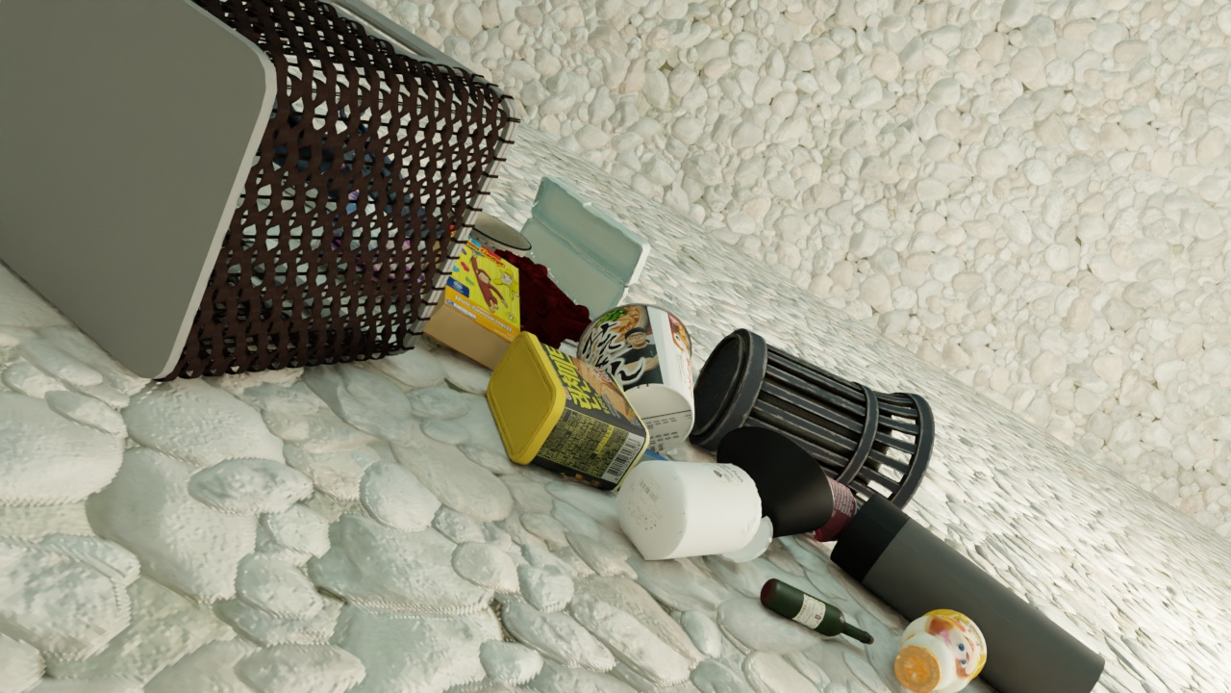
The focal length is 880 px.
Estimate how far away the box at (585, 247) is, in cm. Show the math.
Opposite edges: (531, 207), (638, 280)
True size ≈ 17.8 cm
Size in pixels = √((638 - 531)² + (280 - 207)²) = 130 px
Distance from the camera = focal length × true size / size in pixels = 880 × 17.8 / 130 = 120.5 cm
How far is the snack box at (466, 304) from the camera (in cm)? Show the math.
Opposite edges: (505, 260), (456, 352)
True size ≈ 10.3 cm
Size in pixels = √((505 - 456)² + (352 - 260)²) = 104 px
Distance from the camera = focal length × true size / size in pixels = 880 × 10.3 / 104 = 87.2 cm
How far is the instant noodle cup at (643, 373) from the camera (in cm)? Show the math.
Opposite edges: (594, 319), (687, 437)
True size ≈ 15.2 cm
Size in pixels = √((687 - 594)² + (437 - 319)²) = 150 px
Distance from the camera = focal length × true size / size in pixels = 880 × 15.2 / 150 = 89.2 cm
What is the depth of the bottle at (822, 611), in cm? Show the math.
Opposite edges: (761, 589), (873, 642)
True size ≈ 10.2 cm
Size in pixels = √((873 - 761)² + (642 - 589)²) = 124 px
Distance from the camera = focal length × true size / size in pixels = 880 × 10.2 / 124 = 72.4 cm
